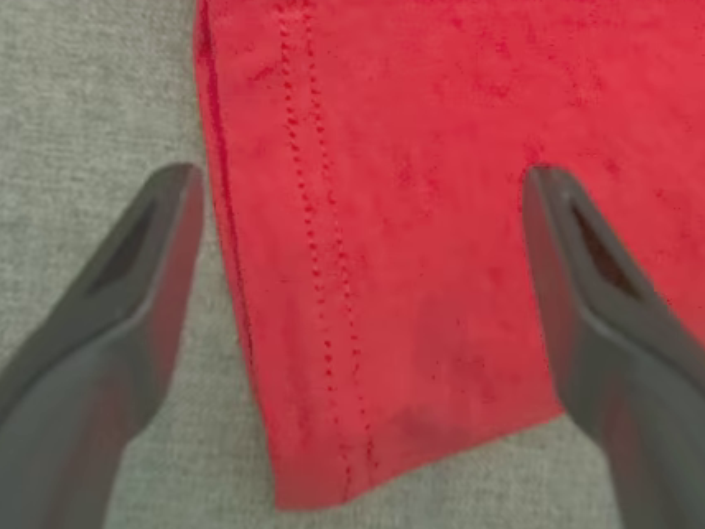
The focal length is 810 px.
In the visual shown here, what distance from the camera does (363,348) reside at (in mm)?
138

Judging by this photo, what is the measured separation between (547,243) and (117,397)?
5.0cm

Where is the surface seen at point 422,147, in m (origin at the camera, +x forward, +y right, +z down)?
(0.144, 0.013, -0.021)

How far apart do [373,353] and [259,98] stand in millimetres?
48

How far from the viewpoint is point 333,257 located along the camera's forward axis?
138 millimetres

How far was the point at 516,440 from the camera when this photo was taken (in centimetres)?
14.9

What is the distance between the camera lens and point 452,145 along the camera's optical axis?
0.146 meters

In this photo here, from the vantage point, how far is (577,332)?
8.4 centimetres

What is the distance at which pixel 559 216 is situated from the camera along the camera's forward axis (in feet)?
0.309

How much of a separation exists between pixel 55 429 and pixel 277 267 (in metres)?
0.069

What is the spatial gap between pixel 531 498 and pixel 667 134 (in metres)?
0.071

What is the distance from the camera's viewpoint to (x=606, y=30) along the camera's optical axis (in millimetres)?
152

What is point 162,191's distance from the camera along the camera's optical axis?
9.5 cm

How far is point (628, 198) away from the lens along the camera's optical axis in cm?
14.7

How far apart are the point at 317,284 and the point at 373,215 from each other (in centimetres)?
1.6

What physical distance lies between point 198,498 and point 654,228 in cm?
9.2

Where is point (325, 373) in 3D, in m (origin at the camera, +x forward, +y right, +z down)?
(0.137, -0.004, 0.017)

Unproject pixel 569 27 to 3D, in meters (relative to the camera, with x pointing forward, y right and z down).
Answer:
(0.152, 0.042, -0.046)
